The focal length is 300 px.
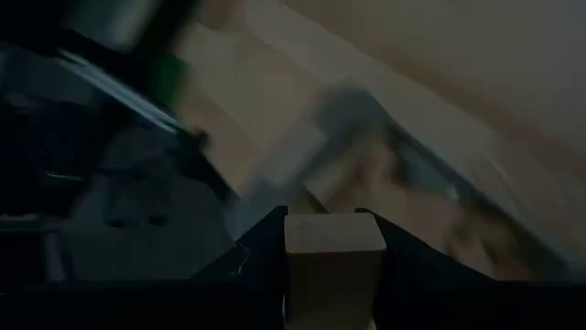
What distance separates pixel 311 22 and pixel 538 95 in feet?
0.70

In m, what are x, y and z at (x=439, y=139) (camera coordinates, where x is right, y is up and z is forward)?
(0.112, 0.021, 0.231)

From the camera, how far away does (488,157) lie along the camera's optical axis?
0.21 metres

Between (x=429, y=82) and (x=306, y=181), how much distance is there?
0.13 m

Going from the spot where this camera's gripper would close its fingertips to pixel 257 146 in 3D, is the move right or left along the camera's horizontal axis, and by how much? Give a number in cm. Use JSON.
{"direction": "left", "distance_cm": 5.2}

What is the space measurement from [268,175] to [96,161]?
40.8 cm

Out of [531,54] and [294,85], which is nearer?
[531,54]

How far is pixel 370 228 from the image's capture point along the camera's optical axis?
8.5cm

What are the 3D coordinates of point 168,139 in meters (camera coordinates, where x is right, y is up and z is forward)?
(-0.173, 0.036, 0.403)

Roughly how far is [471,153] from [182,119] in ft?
1.11

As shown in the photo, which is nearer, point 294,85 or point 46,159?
point 294,85

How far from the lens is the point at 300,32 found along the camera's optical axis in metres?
0.32

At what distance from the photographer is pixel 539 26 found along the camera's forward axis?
209mm

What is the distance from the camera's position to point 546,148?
0.20 metres

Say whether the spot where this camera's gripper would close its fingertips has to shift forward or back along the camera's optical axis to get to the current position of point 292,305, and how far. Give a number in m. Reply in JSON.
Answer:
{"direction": "back", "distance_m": 0.029}

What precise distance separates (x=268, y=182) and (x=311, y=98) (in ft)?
0.36

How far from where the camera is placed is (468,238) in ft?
0.53

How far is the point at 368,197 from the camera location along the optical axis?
7.74 inches

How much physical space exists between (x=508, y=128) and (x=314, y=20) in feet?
0.69

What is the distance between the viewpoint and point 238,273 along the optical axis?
6.0 centimetres

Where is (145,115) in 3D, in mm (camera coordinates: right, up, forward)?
(-205, 69, 402)

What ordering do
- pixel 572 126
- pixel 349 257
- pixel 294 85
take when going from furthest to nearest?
pixel 294 85 > pixel 572 126 > pixel 349 257

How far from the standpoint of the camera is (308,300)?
7.9 cm

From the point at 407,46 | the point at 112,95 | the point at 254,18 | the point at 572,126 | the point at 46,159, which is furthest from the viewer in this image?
the point at 46,159

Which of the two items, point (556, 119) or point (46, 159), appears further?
point (46, 159)

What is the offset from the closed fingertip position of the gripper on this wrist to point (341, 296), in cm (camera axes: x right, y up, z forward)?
(0.2, -1.6, -3.1)

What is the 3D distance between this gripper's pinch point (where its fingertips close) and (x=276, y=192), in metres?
0.13
